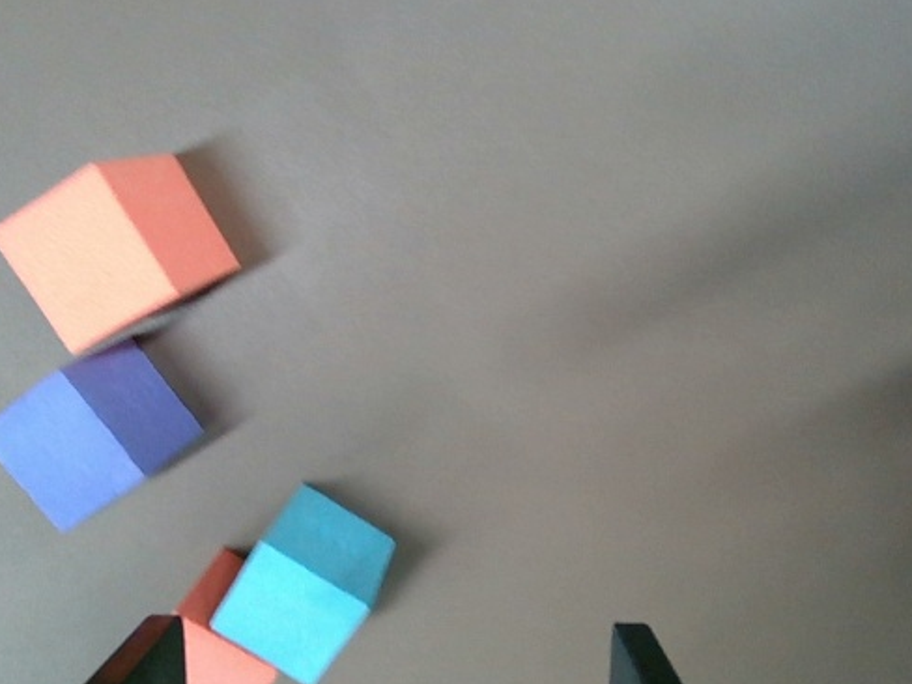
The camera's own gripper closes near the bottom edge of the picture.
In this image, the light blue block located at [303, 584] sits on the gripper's left.
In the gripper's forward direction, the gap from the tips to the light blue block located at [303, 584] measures seventeen centimetres.
